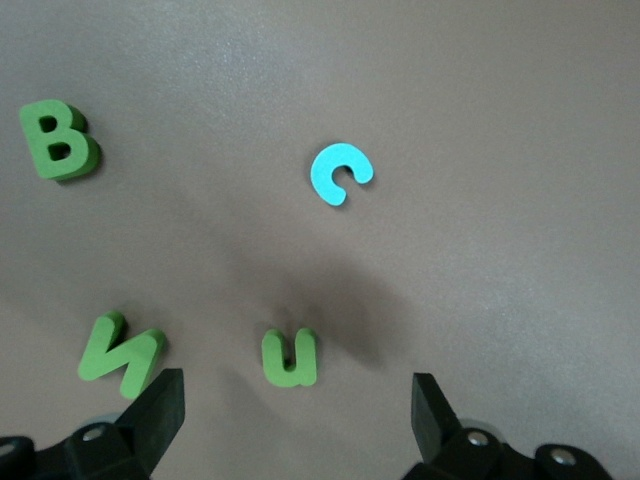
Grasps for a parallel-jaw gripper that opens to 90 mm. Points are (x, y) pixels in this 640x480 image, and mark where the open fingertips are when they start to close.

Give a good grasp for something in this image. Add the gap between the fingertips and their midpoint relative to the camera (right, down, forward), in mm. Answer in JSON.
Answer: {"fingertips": [[15, 154], [117, 126]], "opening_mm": 47, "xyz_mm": [-112, -45, 167]}

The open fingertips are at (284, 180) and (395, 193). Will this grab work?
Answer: Yes

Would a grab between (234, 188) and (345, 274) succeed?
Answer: No

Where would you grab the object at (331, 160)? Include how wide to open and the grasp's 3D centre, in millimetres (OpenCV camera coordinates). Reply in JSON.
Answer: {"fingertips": [[289, 166], [394, 178]], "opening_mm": 45, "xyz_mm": [8, -30, 165]}

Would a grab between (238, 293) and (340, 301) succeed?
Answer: No

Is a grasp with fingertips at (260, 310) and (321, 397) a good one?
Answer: Yes

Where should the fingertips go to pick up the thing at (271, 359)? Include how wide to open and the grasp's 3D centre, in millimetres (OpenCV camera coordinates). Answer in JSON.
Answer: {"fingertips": [[240, 354], [342, 353]], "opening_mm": 46, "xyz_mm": [-14, 49, 174]}

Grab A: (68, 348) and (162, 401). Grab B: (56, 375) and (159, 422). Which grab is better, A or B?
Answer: A

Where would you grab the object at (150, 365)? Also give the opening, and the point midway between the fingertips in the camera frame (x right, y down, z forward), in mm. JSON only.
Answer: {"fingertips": [[73, 330], [178, 376]], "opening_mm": 53, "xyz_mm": [-90, 50, 177]}

